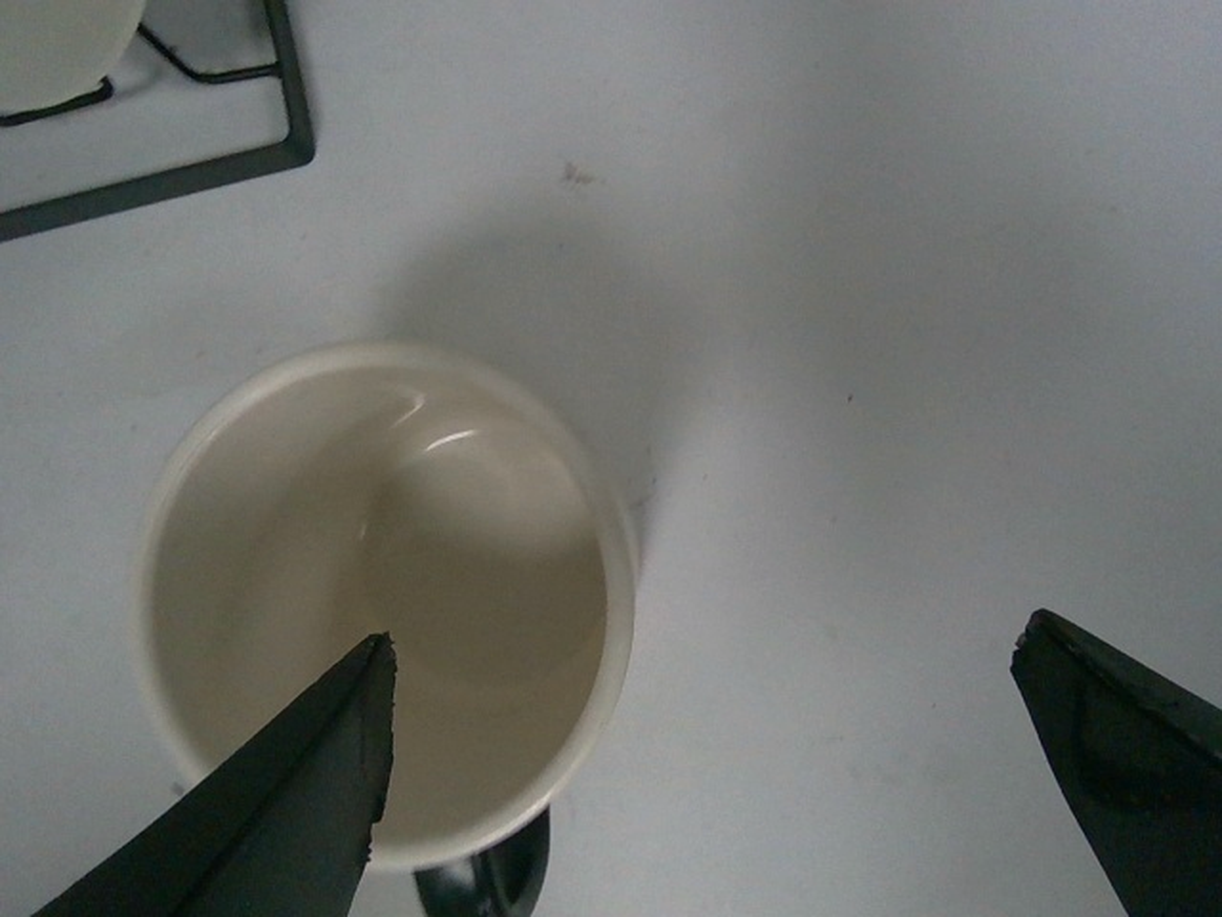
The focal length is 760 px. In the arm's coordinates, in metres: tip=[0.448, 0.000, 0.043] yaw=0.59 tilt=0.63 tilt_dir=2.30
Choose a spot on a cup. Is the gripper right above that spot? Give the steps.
Cup: at (371, 488)
Where the gripper would land: (677, 588)
Error right in the picture ≈ -0.088 m
Error up in the picture ≈ 0.027 m
Picture right, in the arm's axes = (cos(yaw), sin(yaw)) = (cos(0.59), sin(0.59)) = (0.831, 0.556)
Picture up, in the arm's axes = (-sin(yaw), cos(yaw)) = (-0.556, 0.831)
Move = error right · picture right + error up · picture up = -0.088 · (0.831, 0.556) + 0.027 · (-0.556, 0.831) = (-0.088, -0.026) m
New position = tip + move = (0.448, 0.000) + (-0.088, -0.026) = (0.360, -0.026) m
Length of the move = √((-0.088)² + (-0.026)²) = 0.092 m
Lined up (within 0.02 m)? 0.092 ≥ 0.02, so no
